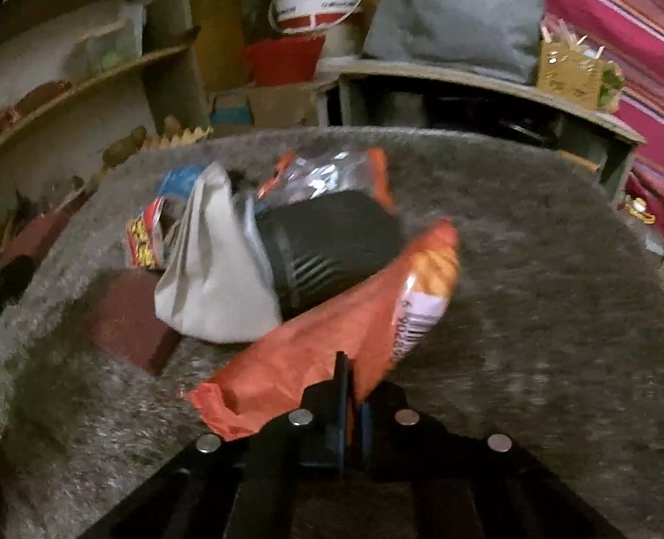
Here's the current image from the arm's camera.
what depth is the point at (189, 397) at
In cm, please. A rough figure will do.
13 cm
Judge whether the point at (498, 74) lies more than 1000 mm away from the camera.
no
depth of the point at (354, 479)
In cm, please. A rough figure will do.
10 cm
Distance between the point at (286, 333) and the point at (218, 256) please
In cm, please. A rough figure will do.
4 cm
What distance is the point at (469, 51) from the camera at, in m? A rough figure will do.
0.52 m
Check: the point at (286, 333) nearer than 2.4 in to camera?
no
